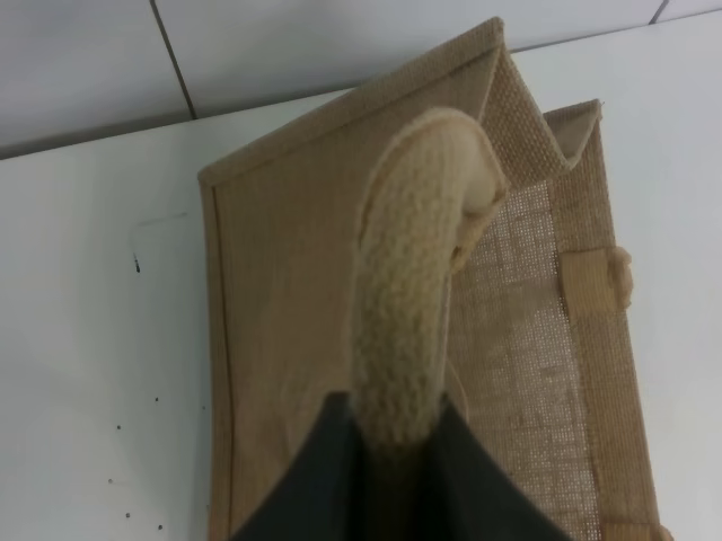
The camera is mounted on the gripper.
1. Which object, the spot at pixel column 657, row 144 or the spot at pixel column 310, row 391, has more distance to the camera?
spot at pixel column 657, row 144
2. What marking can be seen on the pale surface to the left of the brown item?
There are a few thin dark marks and small specks on it.
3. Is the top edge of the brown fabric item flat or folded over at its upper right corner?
folded over
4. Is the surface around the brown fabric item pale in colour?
Yes, the surface around it is white or light grey.
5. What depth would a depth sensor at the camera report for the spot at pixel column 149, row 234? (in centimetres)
53.7
